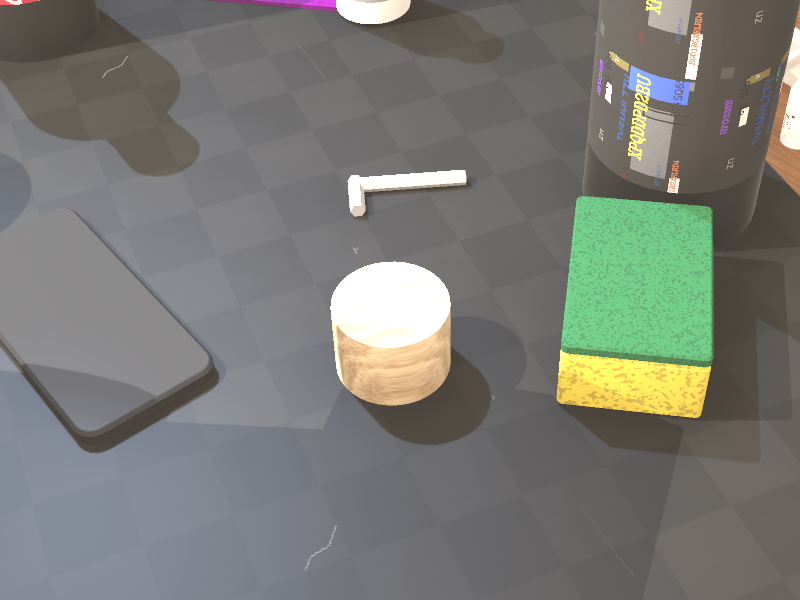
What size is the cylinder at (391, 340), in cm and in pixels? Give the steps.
Physical size ≈ 6.4 cm
Edges: (389, 262), (393, 404)
Size in the image = sqrt((393 - 389)^2 + (404 - 262)^2) = 142 px
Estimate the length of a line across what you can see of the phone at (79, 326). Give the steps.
Physical size ≈ 7.2 cm
Edges: (24, 371), (139, 280)
Size in the image = sqrt((139 - 24)^2 + (371 - 280)^2) = 147 px
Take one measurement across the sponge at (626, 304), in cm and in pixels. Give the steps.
Physical size ≈ 6.3 cm
Edges: (566, 298), (712, 313)
Size in the image = sqrt((712 - 566)^2 + (313 - 298)^2) = 147 px
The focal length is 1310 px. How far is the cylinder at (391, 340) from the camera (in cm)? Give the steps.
Depth = focal length * physical size / size in the image = 1310 * 6.4 / 142 = 59.0 cm
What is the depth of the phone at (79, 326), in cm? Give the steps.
Depth = focal length * physical size / size in the image = 1310 * 7.2 / 147 = 64.2 cm
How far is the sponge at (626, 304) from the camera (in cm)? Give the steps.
Depth = focal length * physical size / size in the image = 1310 * 6.3 / 147 = 56.1 cm
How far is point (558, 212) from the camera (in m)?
0.67
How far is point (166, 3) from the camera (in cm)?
81.6
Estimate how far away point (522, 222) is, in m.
0.67
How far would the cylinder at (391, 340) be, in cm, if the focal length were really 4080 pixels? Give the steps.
Depth = focal length * physical size / size in the image = 4080 * 6.4 / 142 = 183.9 cm
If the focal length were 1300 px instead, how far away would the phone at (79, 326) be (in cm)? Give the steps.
Depth = focal length * physical size / size in the image = 1300 * 7.2 / 147 = 63.7 cm
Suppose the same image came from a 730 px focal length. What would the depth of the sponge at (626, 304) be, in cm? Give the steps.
Depth = focal length * physical size / size in the image = 730 * 6.3 / 147 = 31.3 cm
